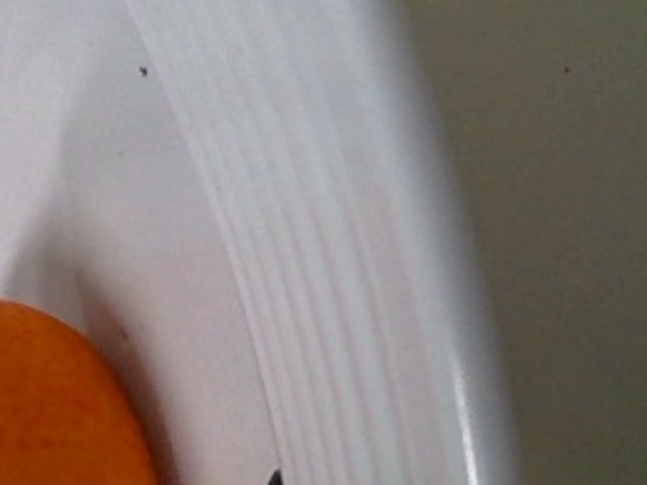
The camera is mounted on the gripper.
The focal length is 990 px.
the point at (58, 155) camera depth:
154 mm.
the point at (277, 356) camera depth:
71 mm.
the point at (511, 332) camera depth:
113 mm.
the point at (123, 436) camera depth:
139 mm.
the point at (586, 217) camera depth:
104 mm.
the point at (11, 473) camera depth:
121 mm.
est. distance the point at (277, 356) to the point at (123, 436):
75 mm.
depth to the point at (41, 28):
146 mm.
